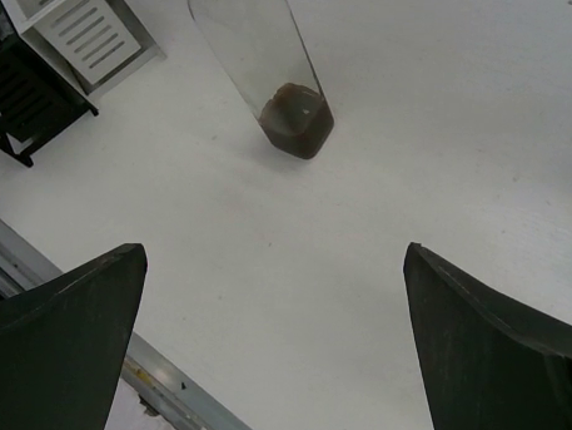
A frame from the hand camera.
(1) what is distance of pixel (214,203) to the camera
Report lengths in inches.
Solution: 19.3 in
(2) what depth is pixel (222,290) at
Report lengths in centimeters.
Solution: 44.9 cm
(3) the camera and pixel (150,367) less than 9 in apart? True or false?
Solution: false
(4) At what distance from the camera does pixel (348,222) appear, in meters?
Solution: 0.436 m
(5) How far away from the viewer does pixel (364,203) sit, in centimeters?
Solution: 43.8 cm
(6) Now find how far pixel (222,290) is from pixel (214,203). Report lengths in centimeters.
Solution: 9.0 cm
